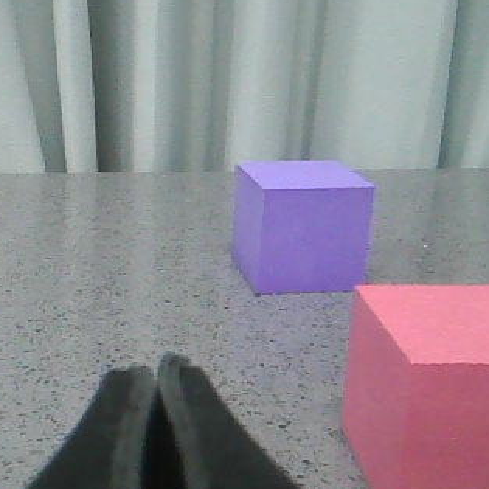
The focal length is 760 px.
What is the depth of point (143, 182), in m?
0.628
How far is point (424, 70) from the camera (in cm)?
65.6
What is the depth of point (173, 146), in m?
0.680
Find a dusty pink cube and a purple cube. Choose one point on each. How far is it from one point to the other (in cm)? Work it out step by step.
Dusty pink cube: at (477, 396), depth: about 22.6 cm
Purple cube: at (300, 213), depth: about 39.9 cm
Gap in the image plane: about 6.3 cm
Depth gap = 39.9 - 22.6 = 17.3 cm
Straight-line distance = sqrt(gap in the image plane^2 + depth gap^2) = sqrt(6.3^2 + 17.3^2) = 18.4 cm
